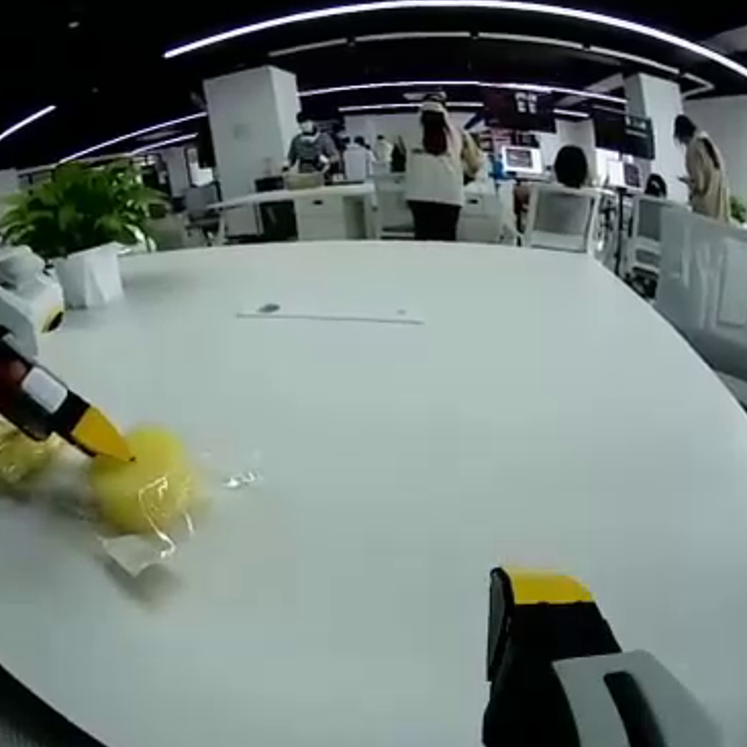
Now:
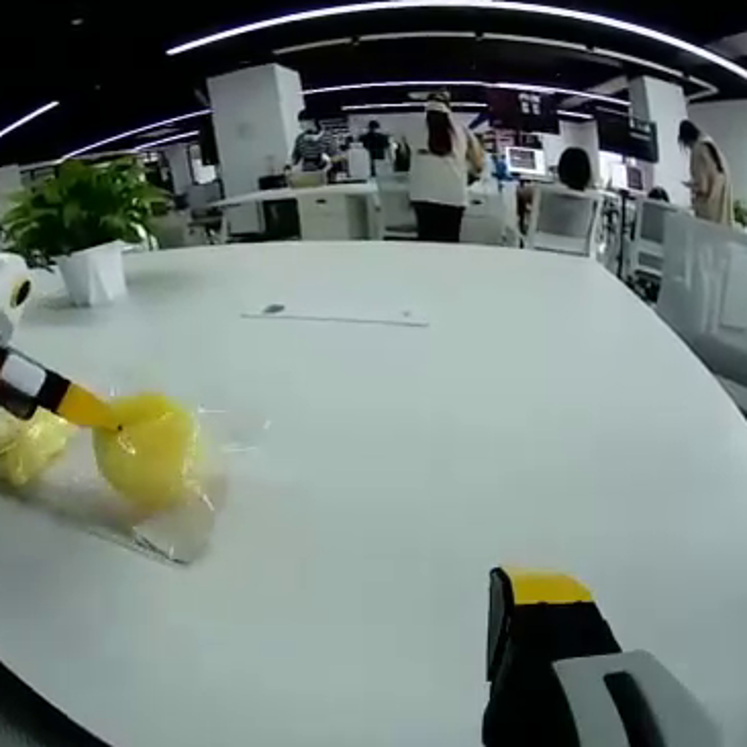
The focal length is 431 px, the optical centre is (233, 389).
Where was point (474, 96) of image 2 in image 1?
[470, 96]
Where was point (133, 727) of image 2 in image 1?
[125, 724]
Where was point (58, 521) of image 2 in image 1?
[52, 519]
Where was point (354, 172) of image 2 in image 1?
[350, 173]
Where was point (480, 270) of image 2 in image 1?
[478, 268]
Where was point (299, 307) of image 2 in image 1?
[295, 306]
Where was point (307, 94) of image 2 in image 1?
[303, 96]
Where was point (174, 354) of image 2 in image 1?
[170, 353]
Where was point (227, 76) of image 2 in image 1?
[223, 78]
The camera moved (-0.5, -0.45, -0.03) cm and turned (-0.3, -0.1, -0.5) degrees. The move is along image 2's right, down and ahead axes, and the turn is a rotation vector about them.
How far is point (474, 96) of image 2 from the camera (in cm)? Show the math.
Same point in image 1: (470, 96)
Lens distortion: too large to triangulate
Depth: about 442.9 cm
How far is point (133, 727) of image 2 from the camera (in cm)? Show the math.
Same point in image 1: (125, 724)
Lens distortion: too large to triangulate
Depth: about 16.7 cm
